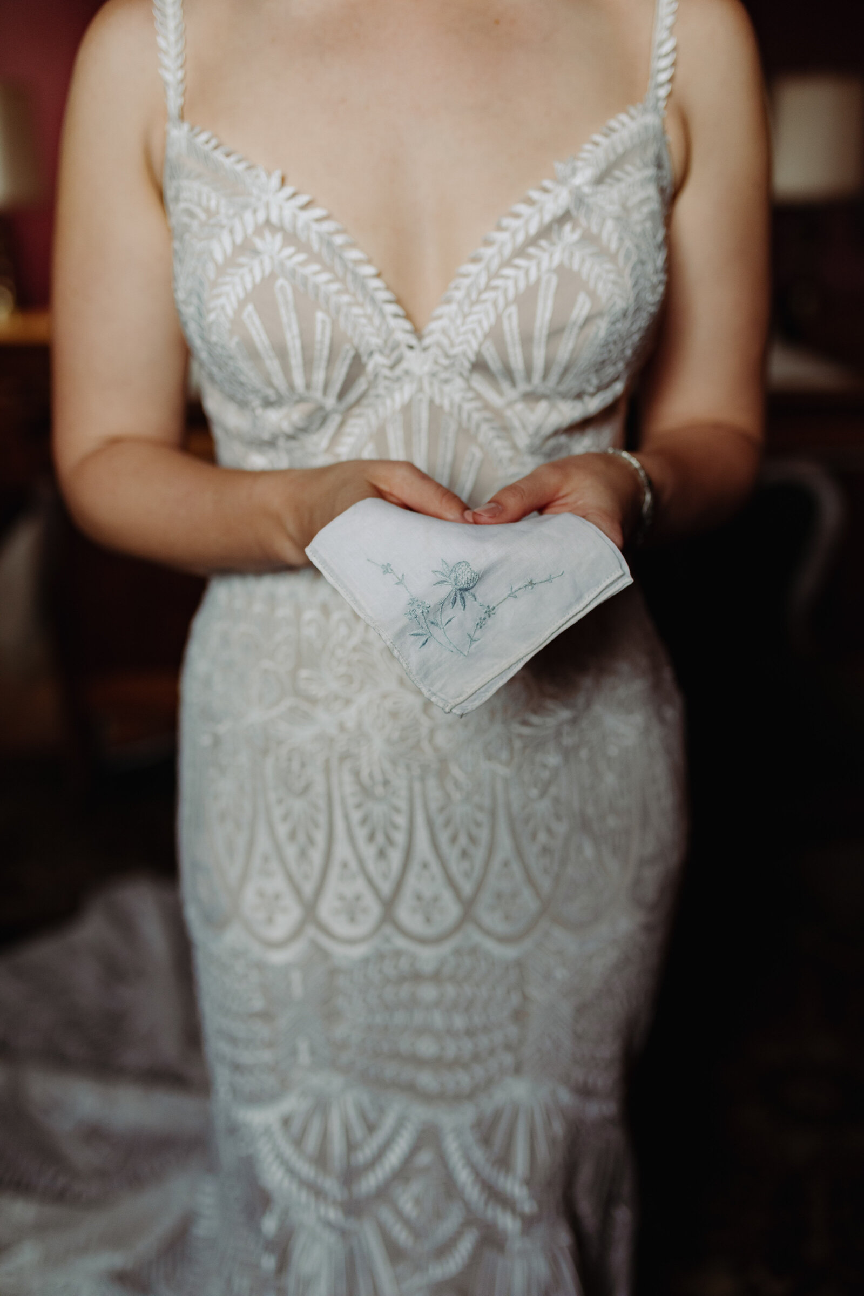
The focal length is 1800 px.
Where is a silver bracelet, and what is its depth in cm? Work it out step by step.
Position in the image: (645, 493)
Opposite edges: (628, 450), (647, 534)
Size in pixels = √((647 - 628)² + (534 - 450)²) = 86 px
Physical size ≈ 5.0 cm
Distance = focal length × physical size / size in pixels = 1800 × 5.0 / 86 = 104.7 cm
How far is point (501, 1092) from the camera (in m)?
1.164
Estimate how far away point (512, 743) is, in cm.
111.3
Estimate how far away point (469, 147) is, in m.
1.038
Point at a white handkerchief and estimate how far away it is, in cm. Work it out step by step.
Position in the image: (466, 590)
Opposite edges: (316, 567), (627, 585)
Size in pixels = √((627 - 316)² + (585 - 567)²) = 312 px
Physical size ≈ 15.7 cm
Distance = focal length × physical size / size in pixels = 1800 × 15.7 / 312 = 90.6 cm
